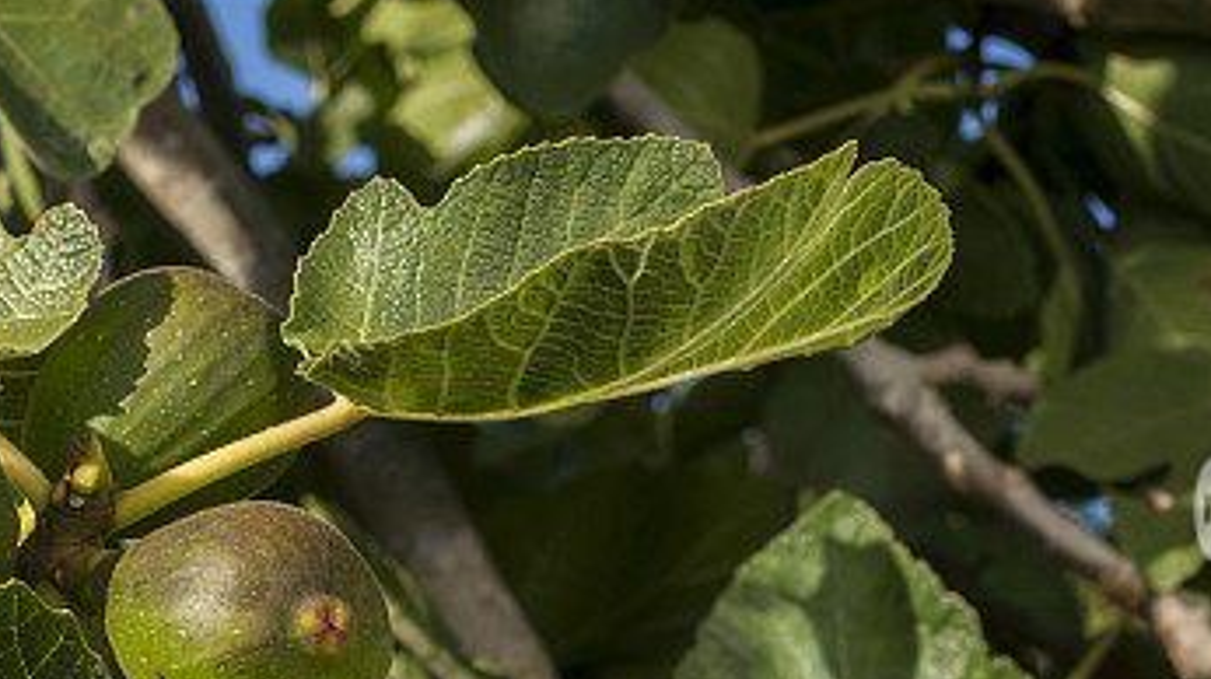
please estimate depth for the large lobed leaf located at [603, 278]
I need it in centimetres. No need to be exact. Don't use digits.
Forty-three centimetres.
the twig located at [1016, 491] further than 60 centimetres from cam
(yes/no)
Yes.
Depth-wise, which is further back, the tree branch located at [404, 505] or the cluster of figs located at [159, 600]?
The tree branch.
